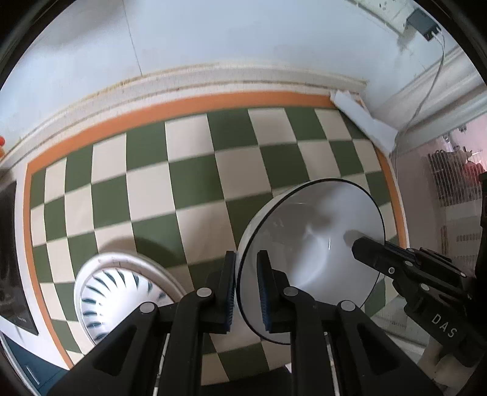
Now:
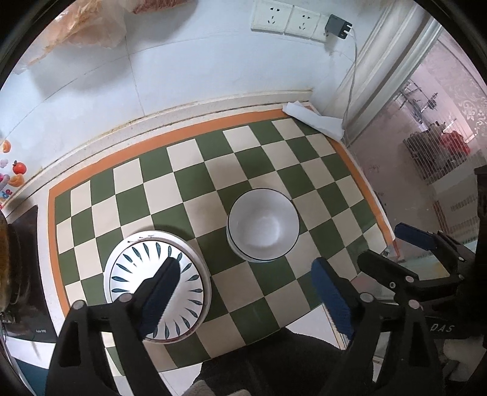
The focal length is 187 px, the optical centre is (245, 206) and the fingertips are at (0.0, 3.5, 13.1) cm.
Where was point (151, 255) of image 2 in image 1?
[128, 283]
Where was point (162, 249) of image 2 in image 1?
[140, 281]
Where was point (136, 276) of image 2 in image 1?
[111, 301]
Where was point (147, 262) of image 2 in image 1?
[123, 289]
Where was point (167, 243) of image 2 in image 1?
[145, 276]
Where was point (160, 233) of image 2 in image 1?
[138, 258]
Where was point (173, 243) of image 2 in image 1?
[154, 276]
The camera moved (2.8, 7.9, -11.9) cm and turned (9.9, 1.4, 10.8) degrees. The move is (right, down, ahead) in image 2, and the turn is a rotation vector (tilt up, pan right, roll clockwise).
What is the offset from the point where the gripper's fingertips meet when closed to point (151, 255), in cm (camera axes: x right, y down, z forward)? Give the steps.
Same point in image 1: (128, 283)
Lens distortion: too large to triangulate
Estimated depth ≈ 29.4 cm
Right of the camera ≈ -16.7 cm
Down from the camera ≈ 8.7 cm
From the fingertips = (right, down, depth) − fingertips = (-16.7, 8.7, 29.4) − (0.0, 3.5, 13.1) = (-16.7, 5.2, 16.3) cm
Between the fingers? no
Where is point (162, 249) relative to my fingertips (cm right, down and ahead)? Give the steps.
Same point in image 1: (140, 281)
Lens distortion: too large to triangulate
Estimated depth ≈ 29.5 cm
Right of the camera ≈ -14.4 cm
Down from the camera ≈ 7.5 cm
From the fingertips = (right, down, depth) − fingertips = (-14.4, 7.5, 29.5) − (0.0, 3.5, 13.1) = (-14.4, 4.0, 16.4) cm
Between the fingers? no
